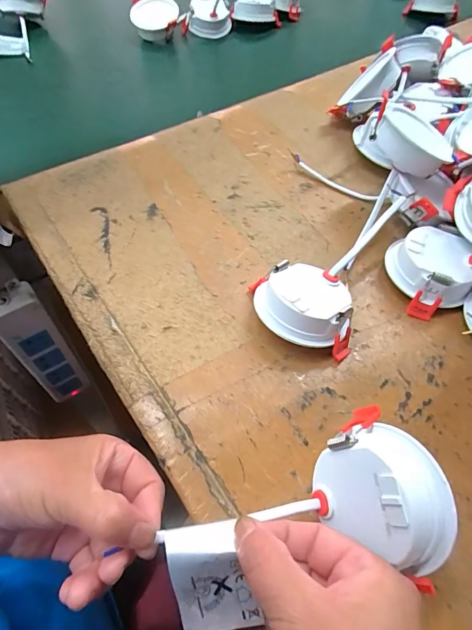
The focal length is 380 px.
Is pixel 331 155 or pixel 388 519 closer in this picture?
pixel 388 519

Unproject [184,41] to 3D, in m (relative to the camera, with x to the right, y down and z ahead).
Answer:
(-0.086, -0.436, 0.643)

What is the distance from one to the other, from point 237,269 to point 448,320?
173 millimetres

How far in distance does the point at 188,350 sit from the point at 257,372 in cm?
5.3

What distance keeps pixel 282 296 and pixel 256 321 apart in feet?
0.135

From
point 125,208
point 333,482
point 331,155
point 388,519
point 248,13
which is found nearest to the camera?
point 388,519

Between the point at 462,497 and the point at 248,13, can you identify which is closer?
the point at 462,497

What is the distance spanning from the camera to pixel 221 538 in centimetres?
18.4

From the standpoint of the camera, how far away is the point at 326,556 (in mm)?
170

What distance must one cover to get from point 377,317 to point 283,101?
1.017 ft

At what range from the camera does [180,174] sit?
38.8 centimetres

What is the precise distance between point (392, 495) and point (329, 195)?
0.296 metres

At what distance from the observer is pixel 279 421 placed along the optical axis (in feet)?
0.825

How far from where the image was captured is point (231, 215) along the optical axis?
367mm

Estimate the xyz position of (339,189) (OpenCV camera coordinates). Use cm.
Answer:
(10.2, -12.3, 39.7)

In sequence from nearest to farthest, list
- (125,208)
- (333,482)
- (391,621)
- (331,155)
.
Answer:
(391,621)
(333,482)
(125,208)
(331,155)

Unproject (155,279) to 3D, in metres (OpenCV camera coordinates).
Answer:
(-0.067, -0.028, 0.316)

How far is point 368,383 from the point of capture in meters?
0.273

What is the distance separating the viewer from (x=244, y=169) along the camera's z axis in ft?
1.324

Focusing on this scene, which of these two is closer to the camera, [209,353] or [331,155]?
[209,353]

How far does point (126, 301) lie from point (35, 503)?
0.162 metres

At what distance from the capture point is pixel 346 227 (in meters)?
0.368

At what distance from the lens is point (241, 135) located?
1.407 feet
